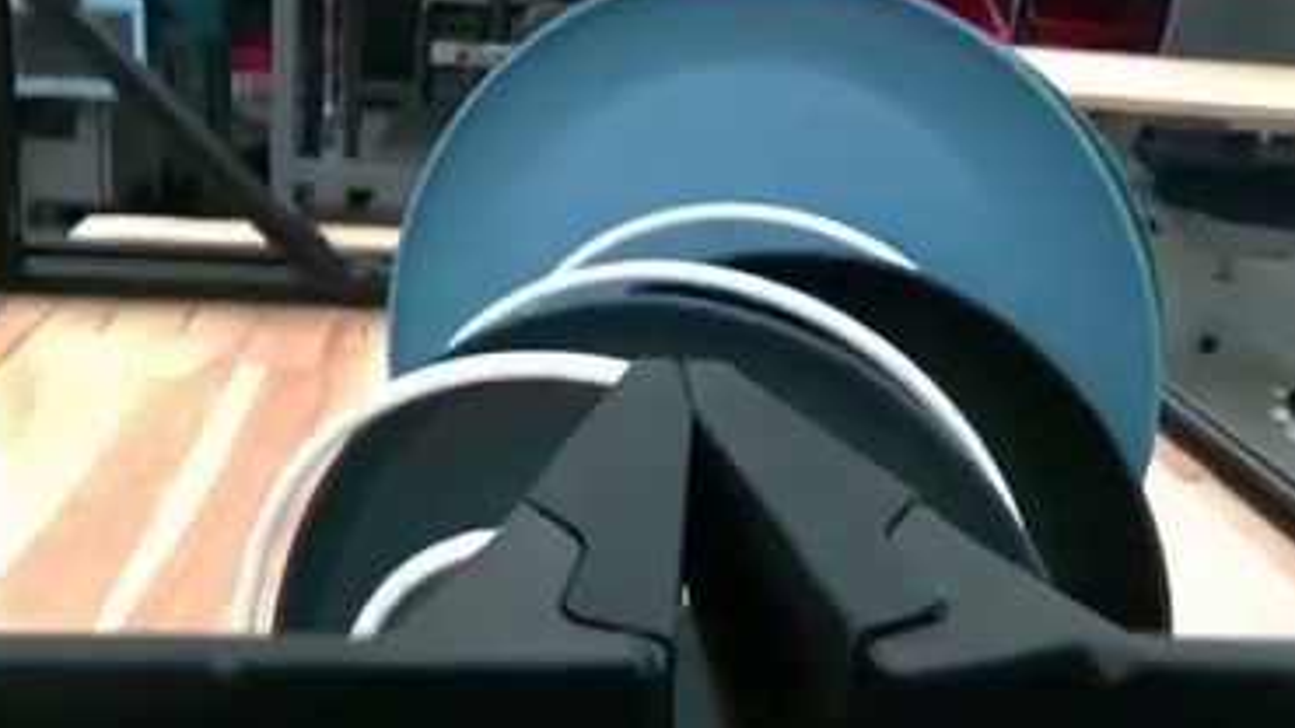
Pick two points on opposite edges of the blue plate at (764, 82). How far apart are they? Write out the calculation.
Real size ≈ 23.6 cm
Opposite edges: (440, 145), (1143, 241)
Size in the image = √((1143 - 440)² + (241 - 145)²) = 710 px
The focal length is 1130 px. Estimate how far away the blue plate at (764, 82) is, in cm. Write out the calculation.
Distance from the camera = focal length × real size / size in the image = 1130 × 23.6 / 710 = 37.6 cm
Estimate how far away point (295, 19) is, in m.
2.547
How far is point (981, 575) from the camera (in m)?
0.064
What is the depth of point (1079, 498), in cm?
30.3
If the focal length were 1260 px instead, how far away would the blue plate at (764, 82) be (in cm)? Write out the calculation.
Distance from the camera = focal length × real size / size in the image = 1260 × 23.6 / 710 = 41.9 cm
